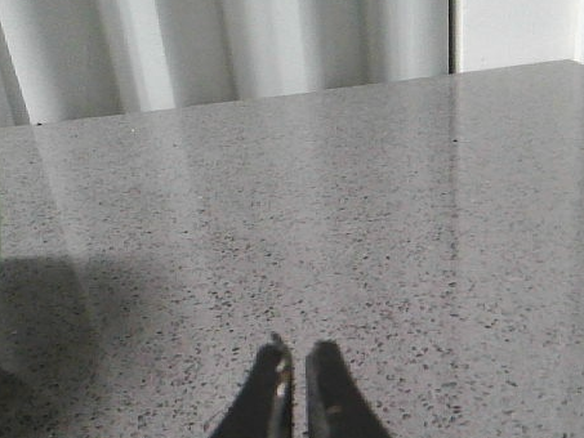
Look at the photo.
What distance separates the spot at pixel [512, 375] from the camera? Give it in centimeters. 23.7 centimeters.
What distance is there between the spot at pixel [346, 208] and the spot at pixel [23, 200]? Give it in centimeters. 24.0 centimeters.
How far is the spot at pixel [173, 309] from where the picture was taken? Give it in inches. 12.0 inches.
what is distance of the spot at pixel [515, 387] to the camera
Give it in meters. 0.231 meters.
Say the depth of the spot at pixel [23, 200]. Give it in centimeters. 46.1 centimeters.
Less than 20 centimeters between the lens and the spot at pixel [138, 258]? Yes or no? No.
